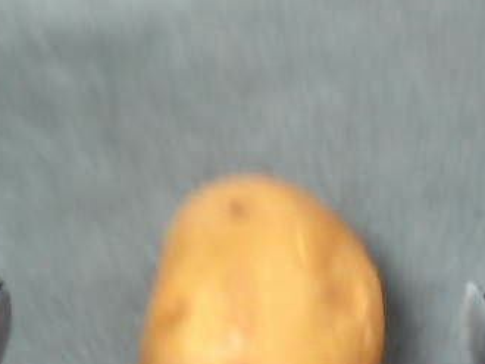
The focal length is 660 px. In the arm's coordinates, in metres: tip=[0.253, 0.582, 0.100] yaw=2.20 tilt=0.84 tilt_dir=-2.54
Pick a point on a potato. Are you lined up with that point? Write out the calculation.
Potato: at (262, 344)
Where the gripper would land if lowered vertically: (245, 326)
Gap right in the image ~ 0.004 m
Gap up in the image ~ -0.004 m
Image right, in the arm's axes = (cos(yaw), sin(yaw)) = (cos(2.20), sin(2.20)) = (-0.589, 0.808)
Image up, in the arm's axes = (-sin(yaw), cos(yaw)) = (-0.808, -0.589)
Move = gap right * image right + gap up * image up = 0.004 * (-0.589, 0.808) + (-0.004) * (-0.808, -0.589) = (0.001, 0.006) m
Target = tip + move = (0.253, 0.582) + (0.001, 0.006) = (0.254, 0.588) m
Distance to move = sqrt(0.001**2 + 0.006**2) = 0.006 m
Lined up (within 0.02 m)? 0.006 < 0.02, so yes
